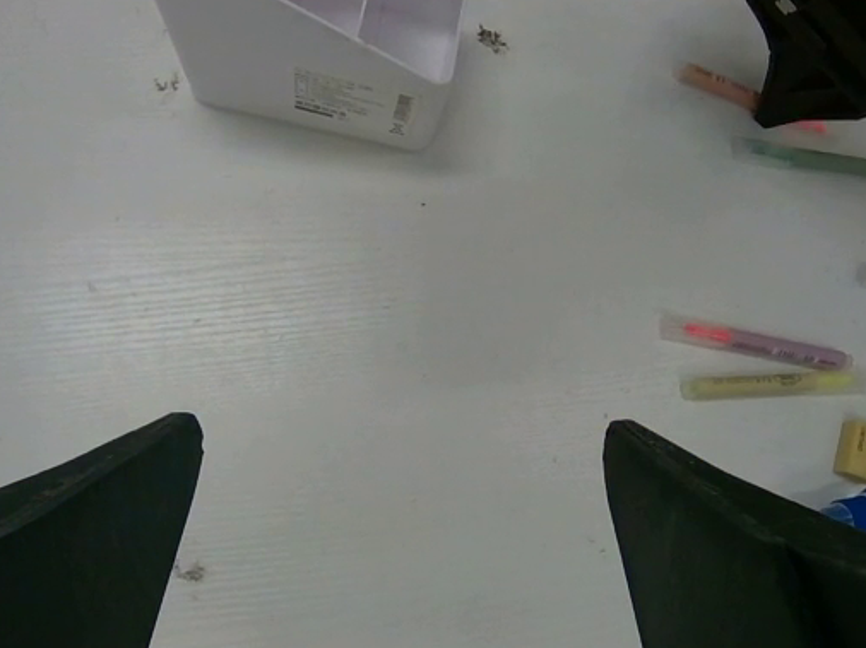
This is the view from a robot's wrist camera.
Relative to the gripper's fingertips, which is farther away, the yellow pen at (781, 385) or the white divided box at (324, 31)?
yellow pen
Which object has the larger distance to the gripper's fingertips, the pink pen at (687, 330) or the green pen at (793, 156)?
green pen
